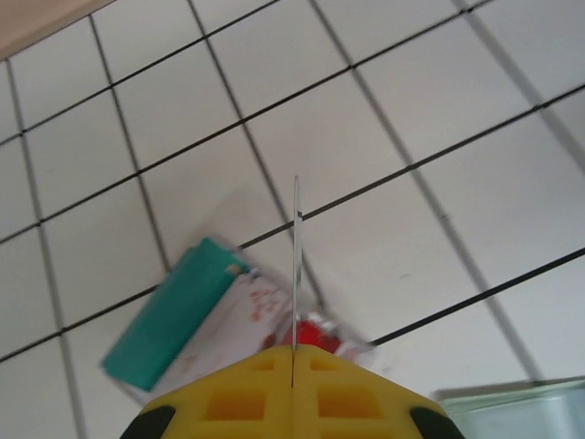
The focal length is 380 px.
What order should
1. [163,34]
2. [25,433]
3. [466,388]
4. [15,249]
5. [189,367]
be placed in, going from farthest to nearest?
[163,34] > [15,249] > [25,433] > [466,388] > [189,367]

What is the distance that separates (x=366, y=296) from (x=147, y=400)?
0.486ft

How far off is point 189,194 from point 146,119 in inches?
3.47

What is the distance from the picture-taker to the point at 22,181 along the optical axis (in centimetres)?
34.6

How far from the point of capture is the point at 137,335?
8.26 inches

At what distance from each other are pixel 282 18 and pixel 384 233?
0.21 metres

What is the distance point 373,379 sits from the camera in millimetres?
73

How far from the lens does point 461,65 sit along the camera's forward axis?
29.3 centimetres

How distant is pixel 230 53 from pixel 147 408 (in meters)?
0.33

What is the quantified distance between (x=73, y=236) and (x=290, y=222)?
187 millimetres

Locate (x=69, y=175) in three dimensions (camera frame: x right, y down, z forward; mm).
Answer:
(-200, -39, 337)

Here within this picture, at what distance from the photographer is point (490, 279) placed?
0.811ft

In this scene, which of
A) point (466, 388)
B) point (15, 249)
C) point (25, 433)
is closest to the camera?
point (466, 388)

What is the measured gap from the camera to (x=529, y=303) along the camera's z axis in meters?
0.24

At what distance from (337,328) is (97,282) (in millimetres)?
197

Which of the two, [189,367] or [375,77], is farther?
[375,77]

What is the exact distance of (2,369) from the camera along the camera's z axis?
0.972 feet

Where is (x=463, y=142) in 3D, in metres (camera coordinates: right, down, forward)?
(0.123, -0.055, 0.277)

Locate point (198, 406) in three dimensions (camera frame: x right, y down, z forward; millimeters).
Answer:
(-16, 32, 64)

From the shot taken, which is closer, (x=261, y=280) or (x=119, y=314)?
(x=261, y=280)

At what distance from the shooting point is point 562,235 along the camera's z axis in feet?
0.81

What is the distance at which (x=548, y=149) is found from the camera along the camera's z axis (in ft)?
0.86

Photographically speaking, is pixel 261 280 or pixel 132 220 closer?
pixel 261 280
